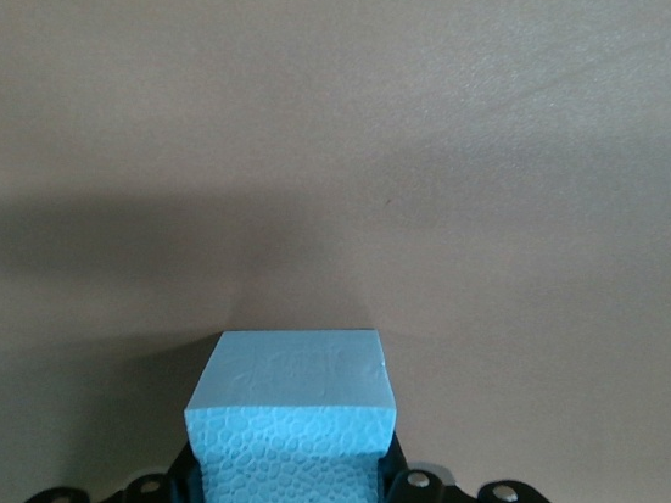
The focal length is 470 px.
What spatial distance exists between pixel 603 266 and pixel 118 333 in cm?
18.7

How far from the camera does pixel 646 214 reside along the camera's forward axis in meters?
0.177

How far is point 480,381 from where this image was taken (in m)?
0.187

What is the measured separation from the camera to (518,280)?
0.590 ft

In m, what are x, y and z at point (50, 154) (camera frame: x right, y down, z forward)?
(-0.101, -0.035, 0.166)

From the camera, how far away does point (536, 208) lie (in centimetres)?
17.5

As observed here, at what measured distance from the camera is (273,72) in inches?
6.41

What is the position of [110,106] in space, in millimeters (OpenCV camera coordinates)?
(-78, -50, 163)

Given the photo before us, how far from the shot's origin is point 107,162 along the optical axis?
0.167 m

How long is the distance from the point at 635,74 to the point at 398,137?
0.085 meters

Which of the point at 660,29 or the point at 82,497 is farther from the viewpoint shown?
the point at 660,29

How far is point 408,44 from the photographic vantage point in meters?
0.162

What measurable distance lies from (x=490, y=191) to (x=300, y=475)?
0.116 meters

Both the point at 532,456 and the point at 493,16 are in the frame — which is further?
the point at 532,456

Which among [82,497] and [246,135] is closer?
[82,497]

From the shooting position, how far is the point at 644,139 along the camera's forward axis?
0.171 meters

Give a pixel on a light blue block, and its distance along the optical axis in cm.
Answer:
(294, 398), 12.3 cm
